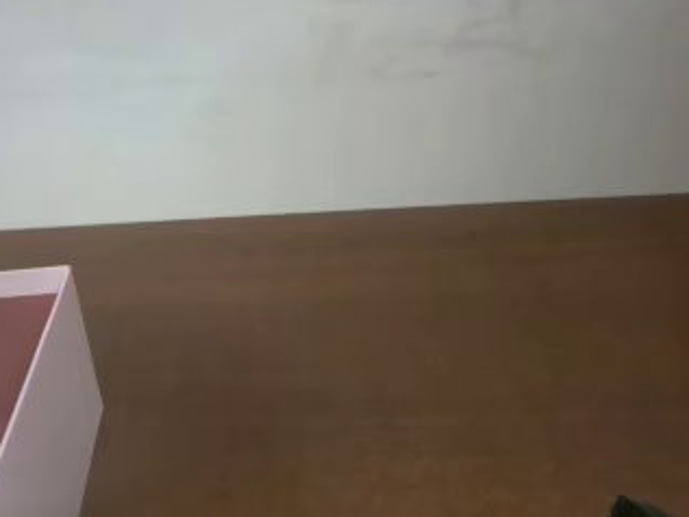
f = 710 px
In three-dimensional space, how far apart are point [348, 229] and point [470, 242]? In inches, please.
3.8 in
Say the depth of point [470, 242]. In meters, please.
0.569 m
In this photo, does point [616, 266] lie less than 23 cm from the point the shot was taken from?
no
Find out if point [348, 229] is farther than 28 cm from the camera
yes
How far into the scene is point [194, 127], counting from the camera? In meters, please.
0.584 m
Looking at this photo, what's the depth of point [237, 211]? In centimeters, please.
61.9 cm
